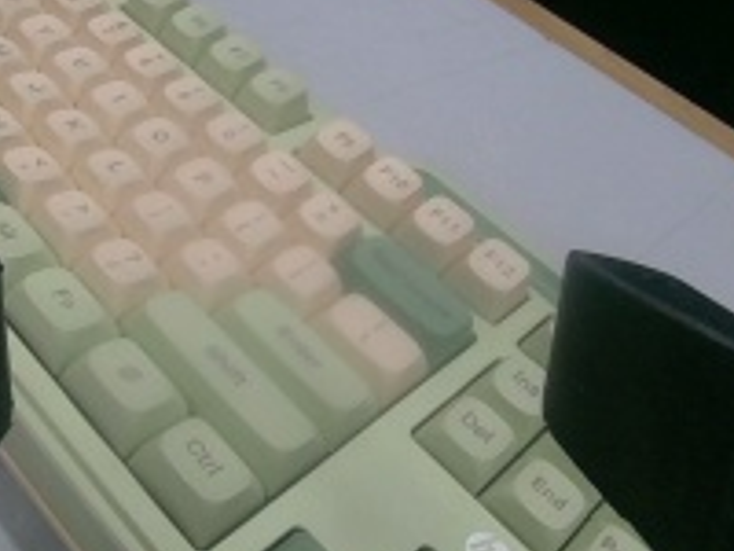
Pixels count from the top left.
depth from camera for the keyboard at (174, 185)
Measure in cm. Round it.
The camera sees the keyboard at (174, 185) at a depth of 20 cm.
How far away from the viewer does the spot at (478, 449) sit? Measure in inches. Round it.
The spot at (478, 449) has a depth from the camera of 7 in.
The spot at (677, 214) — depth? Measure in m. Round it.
From the viewpoint of this photo, the spot at (677, 214) is 0.37 m away.
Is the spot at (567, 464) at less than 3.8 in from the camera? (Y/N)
N.
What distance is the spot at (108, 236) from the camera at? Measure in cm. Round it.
The distance from the camera to the spot at (108, 236) is 18 cm.
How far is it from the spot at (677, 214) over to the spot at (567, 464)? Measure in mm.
The distance separating the spot at (677, 214) and the spot at (567, 464) is roughly 213 mm.
